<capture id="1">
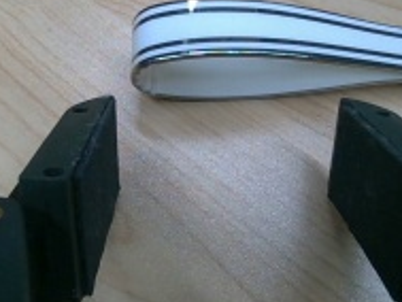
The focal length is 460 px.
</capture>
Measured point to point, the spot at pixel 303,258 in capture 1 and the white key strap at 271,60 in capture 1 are 45mm apart.
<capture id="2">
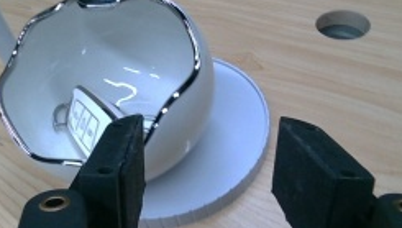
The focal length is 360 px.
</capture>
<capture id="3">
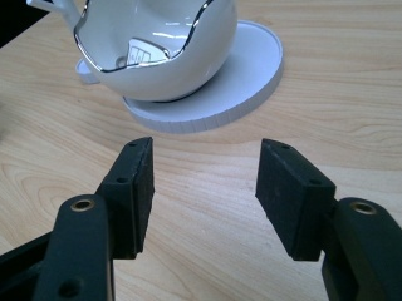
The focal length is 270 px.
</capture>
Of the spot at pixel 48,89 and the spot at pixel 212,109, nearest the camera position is the spot at pixel 212,109.
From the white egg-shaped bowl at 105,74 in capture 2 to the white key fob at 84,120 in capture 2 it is 44mm.
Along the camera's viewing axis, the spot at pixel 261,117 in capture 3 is 232mm out.
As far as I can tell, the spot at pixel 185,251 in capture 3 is 175mm from the camera.
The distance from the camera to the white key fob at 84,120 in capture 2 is 247mm.
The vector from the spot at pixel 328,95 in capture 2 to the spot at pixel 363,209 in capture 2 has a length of 238mm.
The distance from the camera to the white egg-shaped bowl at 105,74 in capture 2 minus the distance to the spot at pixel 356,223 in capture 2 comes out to 195mm.
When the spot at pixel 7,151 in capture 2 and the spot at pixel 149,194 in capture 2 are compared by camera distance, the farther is the spot at pixel 7,151 in capture 2.
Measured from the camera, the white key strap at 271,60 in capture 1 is 108mm away.
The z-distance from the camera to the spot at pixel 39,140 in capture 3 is 286mm.
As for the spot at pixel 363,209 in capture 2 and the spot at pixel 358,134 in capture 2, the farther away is the spot at pixel 358,134 in capture 2.
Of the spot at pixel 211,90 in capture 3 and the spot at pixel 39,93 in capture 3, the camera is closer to the spot at pixel 211,90 in capture 3.
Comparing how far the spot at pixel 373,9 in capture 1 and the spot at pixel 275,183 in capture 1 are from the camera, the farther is the spot at pixel 373,9 in capture 1.
